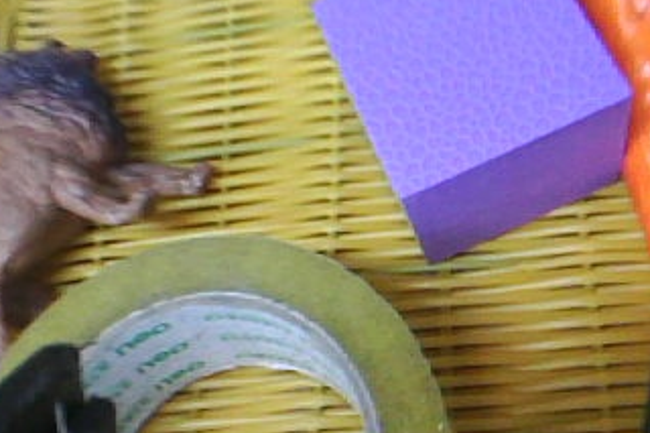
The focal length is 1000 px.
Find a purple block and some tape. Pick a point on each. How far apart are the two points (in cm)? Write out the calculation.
Purple block: at (488, 88), depth ≈ 23.4 cm
Tape: at (181, 312), depth ≈ 23.6 cm
Offset across the image ≈ 8.9 cm
Depth offset = 23.6 - 23.4 = 0.2 cm
Total distance = sqrt(offset across the image^2 + depth offset^2) = sqrt(8.9^2 + 0.2^2) = 8.9 cm
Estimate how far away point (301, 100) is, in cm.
30.9
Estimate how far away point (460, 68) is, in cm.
23.7
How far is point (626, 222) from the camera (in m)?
0.275
